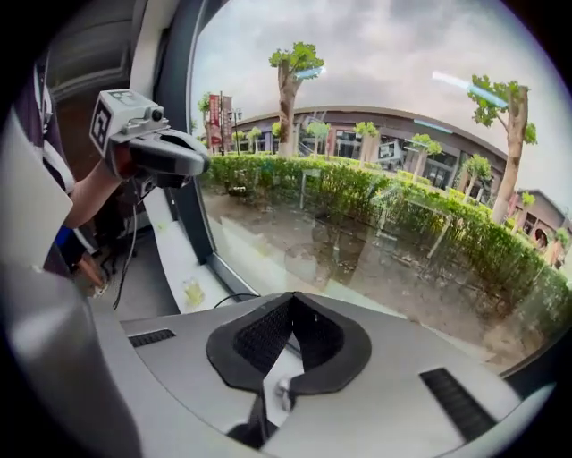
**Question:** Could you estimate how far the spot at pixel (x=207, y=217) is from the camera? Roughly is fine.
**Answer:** 70 cm.

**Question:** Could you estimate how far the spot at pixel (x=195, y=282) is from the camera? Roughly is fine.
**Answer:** 51 cm.

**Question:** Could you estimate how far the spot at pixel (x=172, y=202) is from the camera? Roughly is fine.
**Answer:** 108 cm.

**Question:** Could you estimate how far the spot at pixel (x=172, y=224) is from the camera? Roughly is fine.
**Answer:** 107 cm.

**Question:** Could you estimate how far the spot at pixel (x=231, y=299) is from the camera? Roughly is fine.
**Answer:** 56 cm.

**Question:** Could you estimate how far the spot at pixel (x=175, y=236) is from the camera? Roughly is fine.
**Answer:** 93 cm.

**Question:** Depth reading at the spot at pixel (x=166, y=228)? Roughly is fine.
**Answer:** 101 cm.

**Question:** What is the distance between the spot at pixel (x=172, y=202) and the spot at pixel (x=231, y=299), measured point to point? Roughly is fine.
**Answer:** 119 cm.

